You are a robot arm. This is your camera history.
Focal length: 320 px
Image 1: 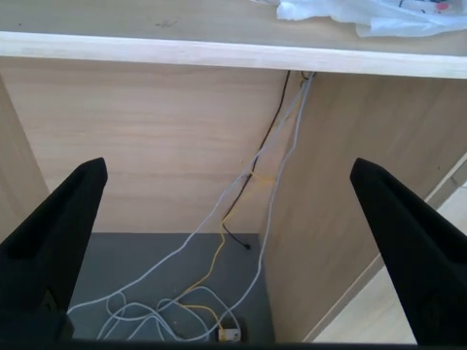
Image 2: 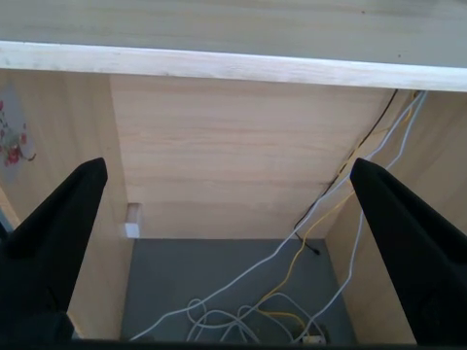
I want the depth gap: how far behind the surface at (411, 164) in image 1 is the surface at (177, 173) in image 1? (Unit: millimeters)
486 mm
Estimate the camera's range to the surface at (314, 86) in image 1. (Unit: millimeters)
719 mm
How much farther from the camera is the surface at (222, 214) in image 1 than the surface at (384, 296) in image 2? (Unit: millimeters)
201 mm
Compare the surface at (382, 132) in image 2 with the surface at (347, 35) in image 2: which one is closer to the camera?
The surface at (347, 35) in image 2
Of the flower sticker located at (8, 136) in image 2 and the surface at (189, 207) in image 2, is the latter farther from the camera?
Yes
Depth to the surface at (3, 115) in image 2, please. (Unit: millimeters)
276 mm
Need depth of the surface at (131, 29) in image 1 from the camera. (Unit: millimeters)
253 mm
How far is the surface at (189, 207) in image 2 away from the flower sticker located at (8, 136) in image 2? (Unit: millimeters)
732 mm
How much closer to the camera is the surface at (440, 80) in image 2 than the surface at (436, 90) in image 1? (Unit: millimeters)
155 mm
